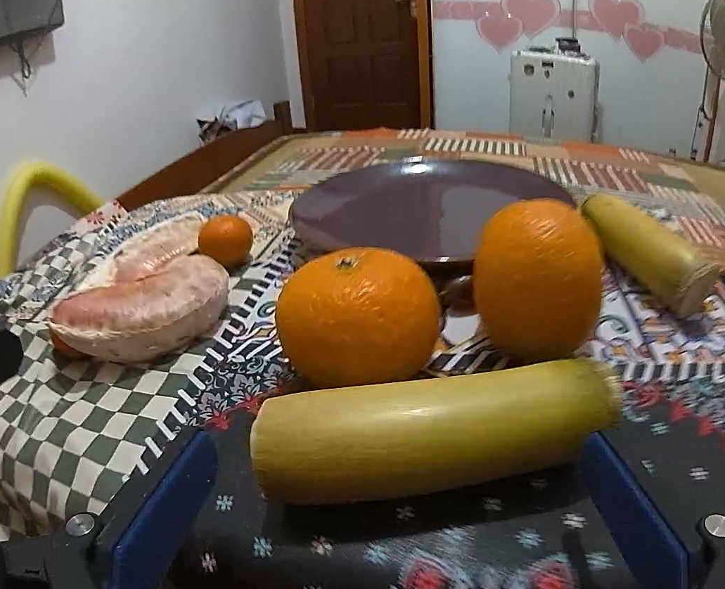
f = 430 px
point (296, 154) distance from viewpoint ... 122.2 cm
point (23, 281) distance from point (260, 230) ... 26.9 cm
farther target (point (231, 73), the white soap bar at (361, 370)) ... no white soap bar visible
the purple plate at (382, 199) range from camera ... 32.6 cm
